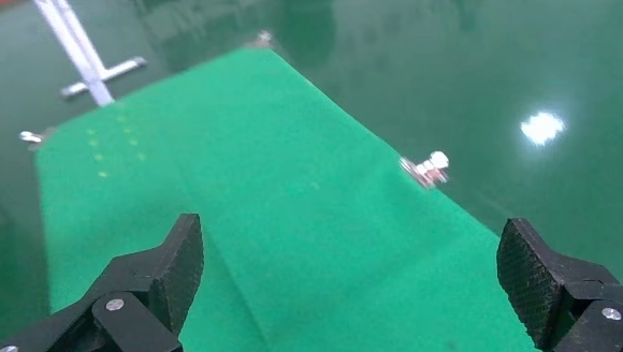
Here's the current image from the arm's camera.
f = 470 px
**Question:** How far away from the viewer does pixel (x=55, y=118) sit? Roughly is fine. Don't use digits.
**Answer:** eight feet

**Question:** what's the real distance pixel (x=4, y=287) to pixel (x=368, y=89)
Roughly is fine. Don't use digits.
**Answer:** five feet

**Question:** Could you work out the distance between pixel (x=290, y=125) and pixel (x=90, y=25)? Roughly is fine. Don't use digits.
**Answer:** ten feet

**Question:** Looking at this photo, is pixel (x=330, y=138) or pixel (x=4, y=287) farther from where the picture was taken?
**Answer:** pixel (x=4, y=287)

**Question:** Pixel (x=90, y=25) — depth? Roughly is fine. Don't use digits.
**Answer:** eleven feet

